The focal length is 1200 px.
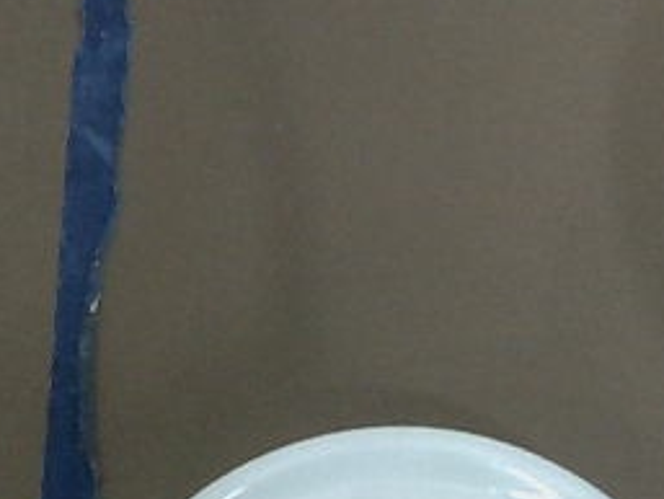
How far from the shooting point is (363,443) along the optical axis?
18.3 centimetres

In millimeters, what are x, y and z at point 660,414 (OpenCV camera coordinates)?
(54, 27, 199)

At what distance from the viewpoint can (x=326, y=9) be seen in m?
0.203

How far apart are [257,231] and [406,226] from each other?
0.025m

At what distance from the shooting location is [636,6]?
20.3cm

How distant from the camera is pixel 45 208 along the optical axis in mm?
201

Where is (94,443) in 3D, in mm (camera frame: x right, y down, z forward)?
(-39, 32, 199)

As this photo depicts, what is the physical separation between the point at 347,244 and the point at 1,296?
5.8 cm

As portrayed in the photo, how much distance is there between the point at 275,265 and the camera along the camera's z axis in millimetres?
201

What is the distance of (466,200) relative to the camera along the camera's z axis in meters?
0.201

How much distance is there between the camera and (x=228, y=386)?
0.200m

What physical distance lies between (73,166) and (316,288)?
0.046 metres

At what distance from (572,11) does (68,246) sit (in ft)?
0.307

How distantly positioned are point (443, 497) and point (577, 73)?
2.93 inches

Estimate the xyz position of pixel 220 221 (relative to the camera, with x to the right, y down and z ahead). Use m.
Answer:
(-0.019, -0.005, 0.201)

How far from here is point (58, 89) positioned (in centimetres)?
20.2

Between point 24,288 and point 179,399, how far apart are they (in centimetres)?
3.2

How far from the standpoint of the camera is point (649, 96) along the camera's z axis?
202 mm
